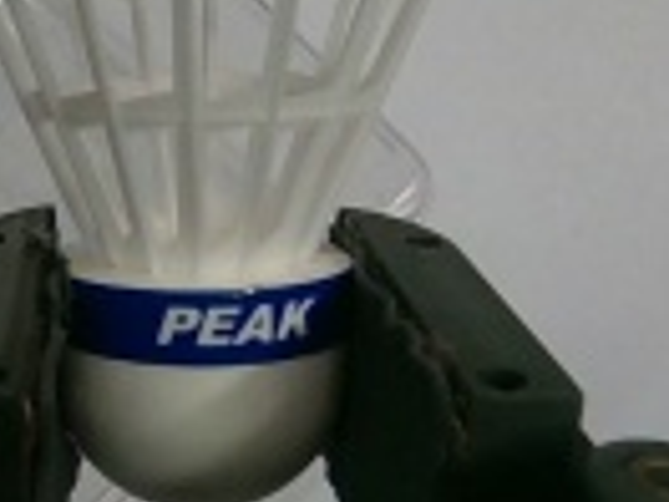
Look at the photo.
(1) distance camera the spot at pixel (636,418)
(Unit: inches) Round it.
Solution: The spot at pixel (636,418) sits about 13 inches away.
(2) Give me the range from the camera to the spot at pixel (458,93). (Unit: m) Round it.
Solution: 0.34 meters.
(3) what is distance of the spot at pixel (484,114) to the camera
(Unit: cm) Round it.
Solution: 34 centimeters.
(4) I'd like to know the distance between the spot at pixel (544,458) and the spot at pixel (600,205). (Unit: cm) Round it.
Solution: I'd say 28 centimeters.
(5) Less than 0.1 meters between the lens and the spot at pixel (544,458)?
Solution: Yes
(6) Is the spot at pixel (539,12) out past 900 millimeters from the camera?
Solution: No
